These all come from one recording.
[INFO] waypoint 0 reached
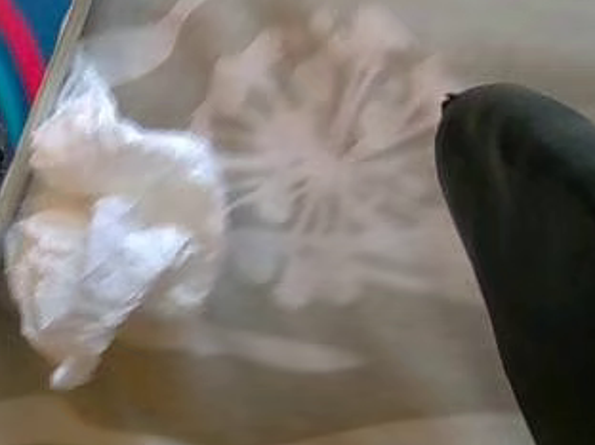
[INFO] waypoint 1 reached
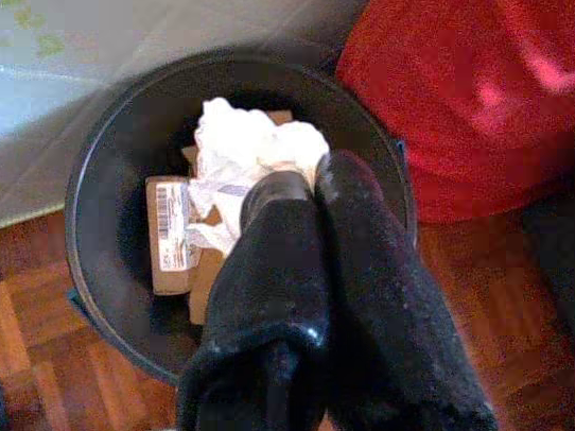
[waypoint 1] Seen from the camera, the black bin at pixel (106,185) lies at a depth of 39 cm.
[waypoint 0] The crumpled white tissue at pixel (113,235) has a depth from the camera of 15 cm.
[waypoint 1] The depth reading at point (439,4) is 24 cm.
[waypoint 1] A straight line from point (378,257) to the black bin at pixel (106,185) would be 38 cm long.
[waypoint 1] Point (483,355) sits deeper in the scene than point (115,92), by 27 cm.
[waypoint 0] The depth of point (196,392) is 16 cm.
